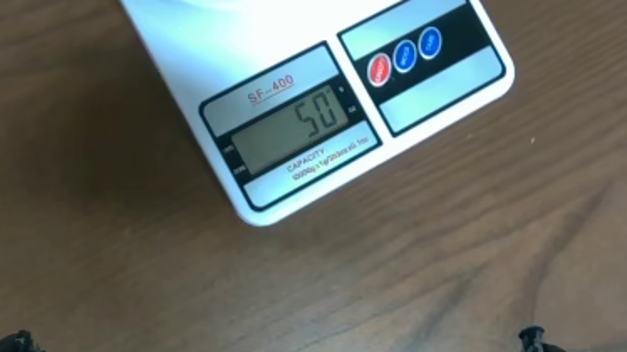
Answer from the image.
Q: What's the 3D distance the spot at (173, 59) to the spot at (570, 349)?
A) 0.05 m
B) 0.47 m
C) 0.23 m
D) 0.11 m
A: C) 0.23 m
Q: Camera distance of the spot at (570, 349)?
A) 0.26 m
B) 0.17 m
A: A) 0.26 m
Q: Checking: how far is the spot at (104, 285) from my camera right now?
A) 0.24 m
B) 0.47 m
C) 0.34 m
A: A) 0.24 m
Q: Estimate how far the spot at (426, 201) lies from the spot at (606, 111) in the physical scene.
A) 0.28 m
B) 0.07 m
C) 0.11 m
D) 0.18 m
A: C) 0.11 m
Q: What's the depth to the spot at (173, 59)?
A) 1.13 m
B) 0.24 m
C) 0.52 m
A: B) 0.24 m
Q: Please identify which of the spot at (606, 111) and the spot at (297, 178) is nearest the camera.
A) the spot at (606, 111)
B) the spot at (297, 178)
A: B) the spot at (297, 178)
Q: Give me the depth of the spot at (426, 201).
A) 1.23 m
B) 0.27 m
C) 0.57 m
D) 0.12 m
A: B) 0.27 m
